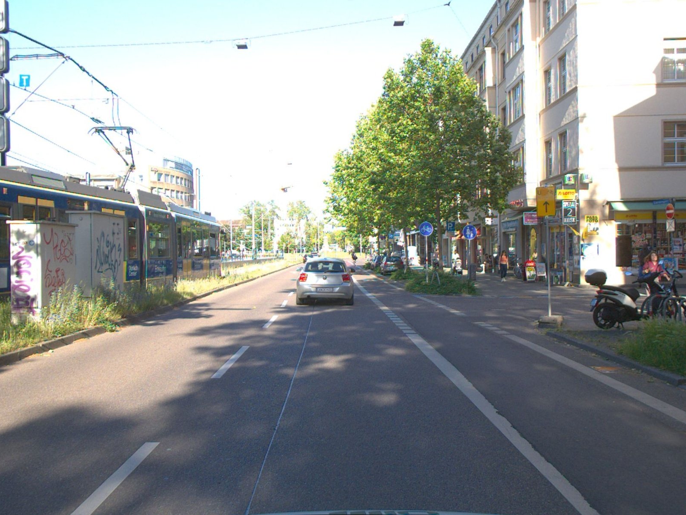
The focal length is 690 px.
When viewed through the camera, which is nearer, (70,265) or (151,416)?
(151,416)

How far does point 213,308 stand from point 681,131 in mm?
23057

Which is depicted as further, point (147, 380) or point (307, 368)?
point (307, 368)

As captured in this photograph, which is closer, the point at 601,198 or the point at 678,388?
the point at 678,388

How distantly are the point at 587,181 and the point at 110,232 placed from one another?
841 inches

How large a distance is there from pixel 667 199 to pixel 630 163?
7.03 feet

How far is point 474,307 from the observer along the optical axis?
2111cm

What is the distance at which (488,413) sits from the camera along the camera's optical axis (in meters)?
6.71

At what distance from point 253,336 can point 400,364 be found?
4.12m

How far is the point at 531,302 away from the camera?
2309 centimetres

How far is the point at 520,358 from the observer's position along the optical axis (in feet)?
34.2

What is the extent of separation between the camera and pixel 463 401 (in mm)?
7249

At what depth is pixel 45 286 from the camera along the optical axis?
11.8 metres

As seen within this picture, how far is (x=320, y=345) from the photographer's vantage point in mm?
11637

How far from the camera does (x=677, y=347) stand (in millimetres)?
9206

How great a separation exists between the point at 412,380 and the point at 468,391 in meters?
0.84

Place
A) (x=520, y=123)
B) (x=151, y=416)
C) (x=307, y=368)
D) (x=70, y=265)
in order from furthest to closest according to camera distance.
(x=520, y=123)
(x=70, y=265)
(x=307, y=368)
(x=151, y=416)

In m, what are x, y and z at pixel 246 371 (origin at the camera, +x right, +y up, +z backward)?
(-1.24, -1.40, -8.91)

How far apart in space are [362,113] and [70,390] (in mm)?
55773

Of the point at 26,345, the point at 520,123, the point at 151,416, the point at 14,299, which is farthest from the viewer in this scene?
the point at 520,123

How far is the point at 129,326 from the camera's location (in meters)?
14.5

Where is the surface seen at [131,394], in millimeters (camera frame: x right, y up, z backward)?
(-2272, -1402, -7477)

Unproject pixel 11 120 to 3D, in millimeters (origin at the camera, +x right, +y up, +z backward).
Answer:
(-5060, 1984, -10591)
